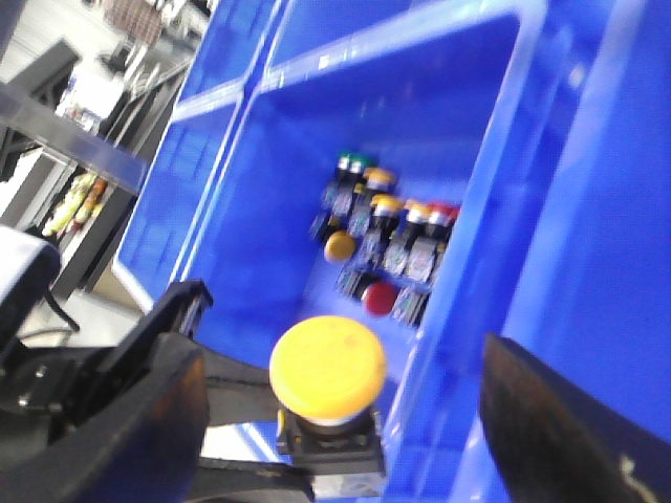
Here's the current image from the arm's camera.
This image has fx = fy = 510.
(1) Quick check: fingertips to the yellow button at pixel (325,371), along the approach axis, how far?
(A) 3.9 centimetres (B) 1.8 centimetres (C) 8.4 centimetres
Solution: (A)
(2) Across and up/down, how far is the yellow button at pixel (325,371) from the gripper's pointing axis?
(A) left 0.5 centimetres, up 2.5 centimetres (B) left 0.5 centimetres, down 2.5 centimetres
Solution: (B)
